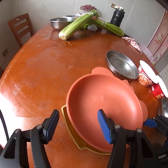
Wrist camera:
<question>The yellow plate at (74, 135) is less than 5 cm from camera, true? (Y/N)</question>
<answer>N</answer>
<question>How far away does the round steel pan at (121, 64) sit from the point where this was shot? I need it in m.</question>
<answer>Roughly 0.271 m from the viewpoint.</answer>
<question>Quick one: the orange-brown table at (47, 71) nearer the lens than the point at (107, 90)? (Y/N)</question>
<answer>N</answer>
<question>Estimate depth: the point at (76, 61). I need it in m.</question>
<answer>About 0.226 m.</answer>
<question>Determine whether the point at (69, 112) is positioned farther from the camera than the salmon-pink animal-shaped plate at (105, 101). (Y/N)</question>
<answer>N</answer>
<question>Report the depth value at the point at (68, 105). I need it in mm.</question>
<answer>Depth: 113 mm.</answer>
